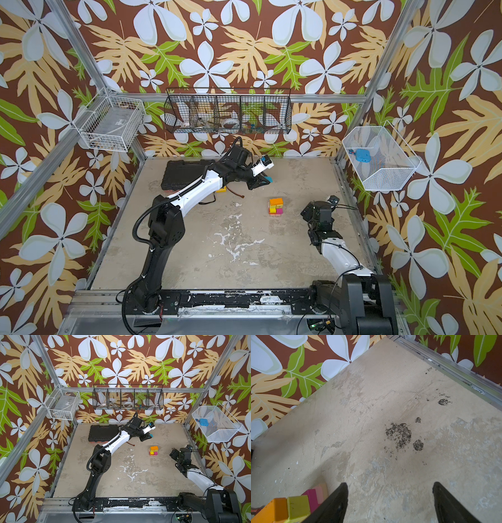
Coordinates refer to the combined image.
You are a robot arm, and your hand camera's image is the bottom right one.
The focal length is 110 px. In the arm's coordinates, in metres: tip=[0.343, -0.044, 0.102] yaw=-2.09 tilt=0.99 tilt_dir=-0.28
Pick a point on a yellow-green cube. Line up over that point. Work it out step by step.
Yellow-green cube: at (298, 504)
Where the gripper would land: (407, 488)
Offset right in the image: about -0.152 m
Offset up in the image: about -0.019 m
Image right, in the arm's axes = (cos(yaw), sin(yaw)) = (cos(-2.09), sin(-2.09)) = (-0.496, -0.868)
Image up, in the arm's axes = (-sin(yaw), cos(yaw)) = (0.868, -0.496)
Move = offset right * image right + offset up * image up = -0.152 * (-0.496, -0.868) + (-0.019) * (0.868, -0.496) = (0.059, 0.141) m
Goal = tip + move = (0.343, -0.044) + (0.059, 0.141) = (0.402, 0.097) m
Length of the move = sqrt(0.059^2 + 0.141^2) = 0.153 m
Lined up to begin with (within 0.02 m)? 0.153 >= 0.02, so no
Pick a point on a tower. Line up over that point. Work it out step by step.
Tower: at (288, 507)
Where the gripper would land: (407, 488)
Offset right in the image: about -0.153 m
Offset up in the image: about -0.021 m
Image right, in the arm's axes = (cos(yaw), sin(yaw)) = (cos(-2.09), sin(-2.09)) = (-0.496, -0.868)
Image up, in the arm's axes = (-sin(yaw), cos(yaw)) = (0.868, -0.496)
Move = offset right * image right + offset up * image up = -0.153 * (-0.496, -0.868) + (-0.021) * (0.868, -0.496) = (0.058, 0.143) m
Goal = tip + move = (0.343, -0.044) + (0.058, 0.143) = (0.401, 0.099) m
Length of the move = sqrt(0.058^2 + 0.143^2) = 0.154 m
Lined up to begin with (within 0.02 m)? 0.154 >= 0.02, so no
